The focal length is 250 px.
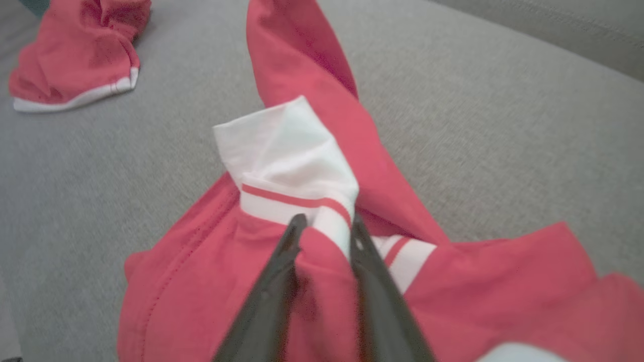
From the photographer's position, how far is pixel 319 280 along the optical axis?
0.074 m

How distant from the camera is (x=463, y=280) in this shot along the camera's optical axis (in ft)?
0.330

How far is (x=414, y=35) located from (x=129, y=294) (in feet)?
0.901

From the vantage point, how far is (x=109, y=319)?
0.140 meters

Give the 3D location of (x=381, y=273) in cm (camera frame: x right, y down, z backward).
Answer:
(1.6, 2.0, -6.9)

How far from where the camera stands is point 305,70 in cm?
12.7

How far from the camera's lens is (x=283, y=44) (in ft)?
0.408

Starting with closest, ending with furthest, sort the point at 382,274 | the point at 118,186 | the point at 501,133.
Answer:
1. the point at 382,274
2. the point at 501,133
3. the point at 118,186

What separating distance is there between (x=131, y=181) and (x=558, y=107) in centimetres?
30.2

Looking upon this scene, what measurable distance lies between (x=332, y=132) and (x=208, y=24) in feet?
0.813

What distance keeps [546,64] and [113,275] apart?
34.5cm

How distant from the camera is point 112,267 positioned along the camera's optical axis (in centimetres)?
15.1

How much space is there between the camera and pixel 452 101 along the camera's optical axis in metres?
0.170

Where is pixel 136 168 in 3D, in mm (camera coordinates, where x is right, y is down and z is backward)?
(-136, -24, -178)

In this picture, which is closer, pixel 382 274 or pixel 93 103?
pixel 382 274

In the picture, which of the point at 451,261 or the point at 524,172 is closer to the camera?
the point at 451,261

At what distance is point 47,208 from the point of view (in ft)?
0.601

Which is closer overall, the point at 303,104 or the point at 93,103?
the point at 303,104

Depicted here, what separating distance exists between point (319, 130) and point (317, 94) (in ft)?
0.086

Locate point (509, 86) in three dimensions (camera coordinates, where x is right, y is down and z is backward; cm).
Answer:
(13.5, -8.3, -17.4)

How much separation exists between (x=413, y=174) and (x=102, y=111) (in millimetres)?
268

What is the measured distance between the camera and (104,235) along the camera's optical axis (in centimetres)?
16.1

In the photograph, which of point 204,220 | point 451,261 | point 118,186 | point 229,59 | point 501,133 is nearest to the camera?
point 451,261
